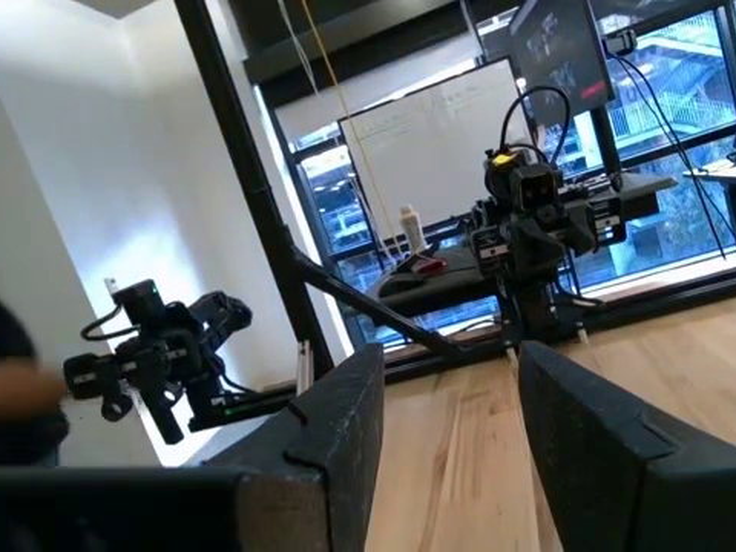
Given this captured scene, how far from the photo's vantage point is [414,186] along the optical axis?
296.1 cm

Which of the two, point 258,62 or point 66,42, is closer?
point 66,42

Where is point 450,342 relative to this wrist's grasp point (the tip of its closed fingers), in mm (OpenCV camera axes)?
(110, 85, 661)

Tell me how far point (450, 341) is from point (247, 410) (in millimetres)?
389

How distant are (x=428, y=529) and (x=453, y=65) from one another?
2923 mm

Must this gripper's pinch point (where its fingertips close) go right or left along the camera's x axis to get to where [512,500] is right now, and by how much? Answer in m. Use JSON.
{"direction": "right", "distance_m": 0.107}

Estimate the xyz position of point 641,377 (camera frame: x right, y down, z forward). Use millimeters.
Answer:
(311, 116, 538)

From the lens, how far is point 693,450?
0.058 metres

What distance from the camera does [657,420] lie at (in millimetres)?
66

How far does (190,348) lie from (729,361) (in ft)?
2.325

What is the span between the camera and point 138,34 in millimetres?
2834

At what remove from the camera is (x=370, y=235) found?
3.233 meters

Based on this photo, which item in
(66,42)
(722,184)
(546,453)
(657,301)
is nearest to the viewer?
(546,453)

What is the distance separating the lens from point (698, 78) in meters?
2.938

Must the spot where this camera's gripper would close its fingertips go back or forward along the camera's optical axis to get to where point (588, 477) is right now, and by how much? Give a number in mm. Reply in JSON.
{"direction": "back", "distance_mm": 36}

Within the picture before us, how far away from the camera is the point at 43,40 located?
2349mm

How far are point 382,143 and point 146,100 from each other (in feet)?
4.332

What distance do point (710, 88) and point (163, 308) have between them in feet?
11.408

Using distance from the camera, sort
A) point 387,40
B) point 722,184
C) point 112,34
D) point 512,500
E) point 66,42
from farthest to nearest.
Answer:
point 387,40, point 112,34, point 66,42, point 722,184, point 512,500

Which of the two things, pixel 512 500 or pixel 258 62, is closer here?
pixel 512 500

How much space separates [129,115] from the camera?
2676 mm

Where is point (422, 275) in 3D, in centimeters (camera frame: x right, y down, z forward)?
(13.3, -0.2, 118.5)

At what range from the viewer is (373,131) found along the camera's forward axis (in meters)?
3.013

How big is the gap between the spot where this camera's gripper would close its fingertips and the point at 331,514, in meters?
0.055

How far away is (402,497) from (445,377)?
0.917ft

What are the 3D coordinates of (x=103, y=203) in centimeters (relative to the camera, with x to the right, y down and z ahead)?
(-122.8, -34.0, 242.0)
